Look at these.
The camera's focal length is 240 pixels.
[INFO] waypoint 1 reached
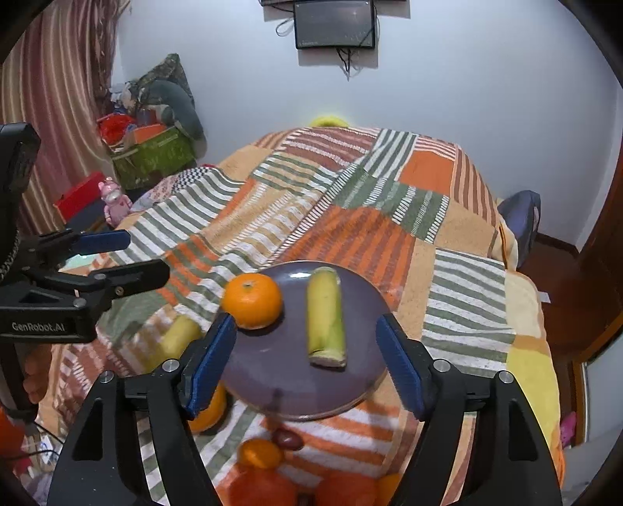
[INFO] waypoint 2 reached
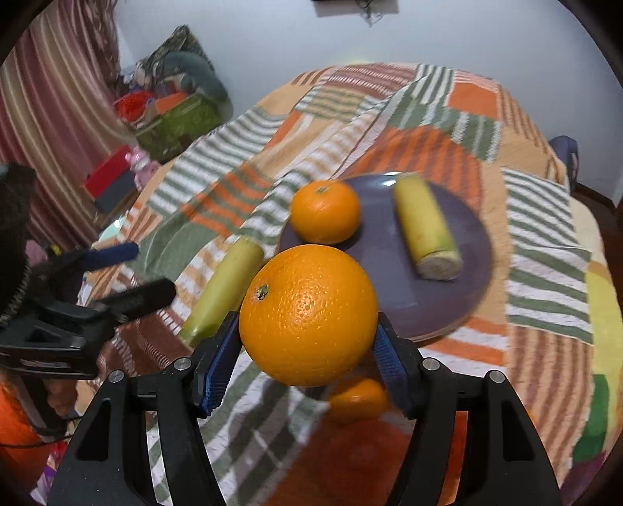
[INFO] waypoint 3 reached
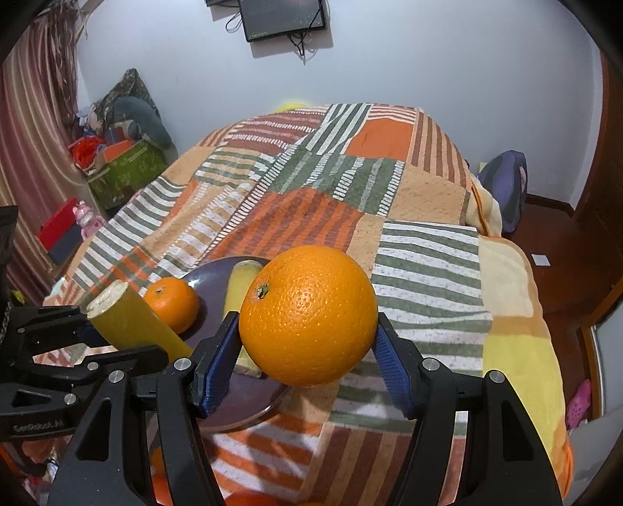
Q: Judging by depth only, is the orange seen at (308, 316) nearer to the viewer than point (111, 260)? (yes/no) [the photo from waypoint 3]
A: Yes.
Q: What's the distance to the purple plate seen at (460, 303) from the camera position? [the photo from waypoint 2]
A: About 5.7 inches.
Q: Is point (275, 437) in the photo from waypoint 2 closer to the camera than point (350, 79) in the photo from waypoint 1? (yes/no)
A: Yes.
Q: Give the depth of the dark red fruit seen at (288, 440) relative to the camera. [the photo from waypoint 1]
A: About 6.1 inches.
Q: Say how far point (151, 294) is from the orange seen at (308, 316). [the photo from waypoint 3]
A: About 8.0 inches.
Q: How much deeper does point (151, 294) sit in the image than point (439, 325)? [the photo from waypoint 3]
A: About 1.2 inches.
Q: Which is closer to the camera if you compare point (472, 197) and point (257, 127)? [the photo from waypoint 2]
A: Point (472, 197).
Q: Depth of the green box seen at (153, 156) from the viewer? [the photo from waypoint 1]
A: About 45.9 inches.
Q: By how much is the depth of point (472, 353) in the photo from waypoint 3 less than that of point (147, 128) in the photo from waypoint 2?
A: 37.3 inches.
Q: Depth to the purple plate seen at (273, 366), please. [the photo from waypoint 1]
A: About 8.6 inches.
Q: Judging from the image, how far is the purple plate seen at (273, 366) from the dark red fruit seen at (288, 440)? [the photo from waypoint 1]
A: About 3.1 inches.
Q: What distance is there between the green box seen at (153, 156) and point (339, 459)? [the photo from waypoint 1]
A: About 63.0 inches.
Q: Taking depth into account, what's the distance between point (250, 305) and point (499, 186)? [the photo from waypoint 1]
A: About 61.3 inches.
